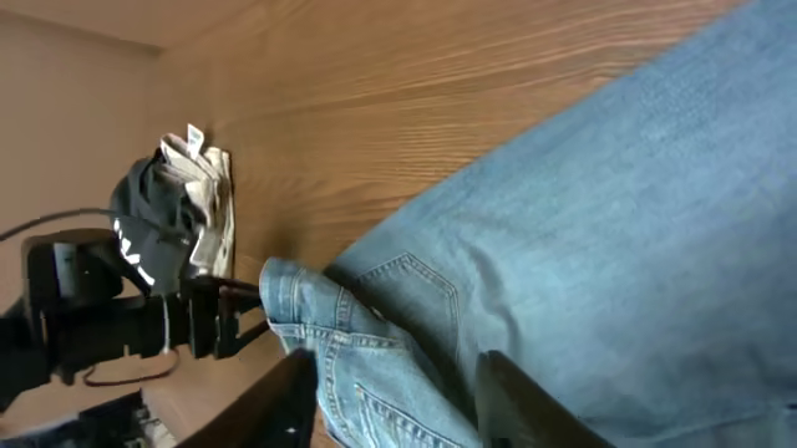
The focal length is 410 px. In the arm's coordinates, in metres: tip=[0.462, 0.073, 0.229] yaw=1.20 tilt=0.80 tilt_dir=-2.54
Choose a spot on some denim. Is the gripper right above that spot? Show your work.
Denim: at (590, 256)
Where the gripper would land: (619, 272)
Error right in the image ≈ -0.018 m
Error up in the image ≈ 0.009 m
Image right, in the arm's axes = (cos(yaw), sin(yaw)) = (cos(1.20), sin(1.20)) = (0.362, 0.932)
Image up, in the arm's axes = (-sin(yaw), cos(yaw)) = (-0.932, 0.362)
Move = error right · image right + error up · image up = -0.018 · (0.362, 0.932) + 0.009 · (-0.932, 0.362) = (-0.015, -0.014) m
Target = tip + move = (0.462, 0.073) + (-0.015, -0.014) = (0.447, 0.059) m
Distance to move = √((-0.015)² + (-0.014)²) = 0.021 m
Lined up (within 0.02 m)? 0.021 ≥ 0.02, so no
